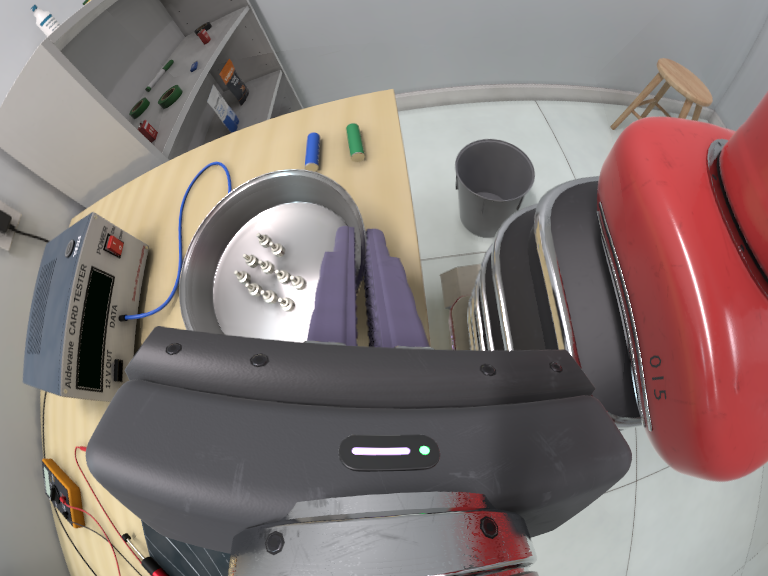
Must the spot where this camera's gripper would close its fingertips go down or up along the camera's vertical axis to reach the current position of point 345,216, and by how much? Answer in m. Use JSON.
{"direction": "up", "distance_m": 0.022}

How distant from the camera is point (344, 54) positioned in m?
1.001

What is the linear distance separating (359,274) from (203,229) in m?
0.142

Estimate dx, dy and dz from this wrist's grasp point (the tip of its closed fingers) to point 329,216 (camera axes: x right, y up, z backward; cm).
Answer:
(-2.5, 2.6, -2.6)

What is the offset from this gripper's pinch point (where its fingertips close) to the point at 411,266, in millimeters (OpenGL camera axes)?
(39, -11, -50)

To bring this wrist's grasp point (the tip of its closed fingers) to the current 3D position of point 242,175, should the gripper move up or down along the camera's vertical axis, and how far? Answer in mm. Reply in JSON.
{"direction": "up", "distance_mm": 105}

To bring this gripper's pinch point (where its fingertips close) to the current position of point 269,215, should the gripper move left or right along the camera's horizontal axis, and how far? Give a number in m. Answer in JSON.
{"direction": "left", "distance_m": 0.079}

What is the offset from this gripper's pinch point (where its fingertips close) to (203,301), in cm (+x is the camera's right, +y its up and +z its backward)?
(-12.6, -4.0, -1.2)

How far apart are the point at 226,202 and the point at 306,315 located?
11.5cm

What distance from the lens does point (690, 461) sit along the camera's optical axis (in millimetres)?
121

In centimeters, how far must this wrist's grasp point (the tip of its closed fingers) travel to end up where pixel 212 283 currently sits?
13.1

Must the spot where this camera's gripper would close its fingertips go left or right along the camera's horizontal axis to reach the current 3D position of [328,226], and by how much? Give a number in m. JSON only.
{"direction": "left", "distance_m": 0.025}

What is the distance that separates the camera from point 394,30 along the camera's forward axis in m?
0.908

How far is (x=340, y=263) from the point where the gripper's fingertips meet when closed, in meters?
0.062

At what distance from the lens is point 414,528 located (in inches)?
1.32

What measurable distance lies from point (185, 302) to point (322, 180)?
137 millimetres

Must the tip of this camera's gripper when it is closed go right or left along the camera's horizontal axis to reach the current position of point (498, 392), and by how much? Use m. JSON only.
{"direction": "right", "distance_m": 0.045}

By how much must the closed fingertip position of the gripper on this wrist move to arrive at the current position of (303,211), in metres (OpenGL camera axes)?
(-0.047, 0.032, -0.032)

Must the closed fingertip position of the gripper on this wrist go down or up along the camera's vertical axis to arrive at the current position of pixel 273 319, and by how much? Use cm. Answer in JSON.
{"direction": "down", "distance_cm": 5.2}

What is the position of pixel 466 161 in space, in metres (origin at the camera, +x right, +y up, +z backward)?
(0.264, 0.405, -0.918)
